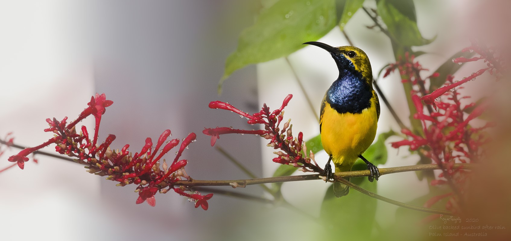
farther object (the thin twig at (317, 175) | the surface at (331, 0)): the surface at (331, 0)
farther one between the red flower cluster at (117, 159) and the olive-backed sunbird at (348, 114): the olive-backed sunbird
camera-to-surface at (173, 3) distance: 34.7 cm
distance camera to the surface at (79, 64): 32.2 cm
